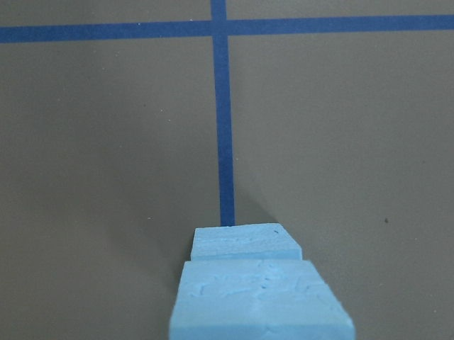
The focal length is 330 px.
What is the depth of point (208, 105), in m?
0.216
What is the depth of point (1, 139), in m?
0.211
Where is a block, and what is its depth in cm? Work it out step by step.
Location: (267, 240)
Endpoints: (193, 242), (294, 241)
Size in the image = sqrt((294 - 193)^2 + (242 - 241)^2) = 101 px
Real size: about 5.9 cm
Distance = focal length * real size / size in the image = 330 * 5.9 / 101 = 19.3 cm
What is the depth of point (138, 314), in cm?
22.7
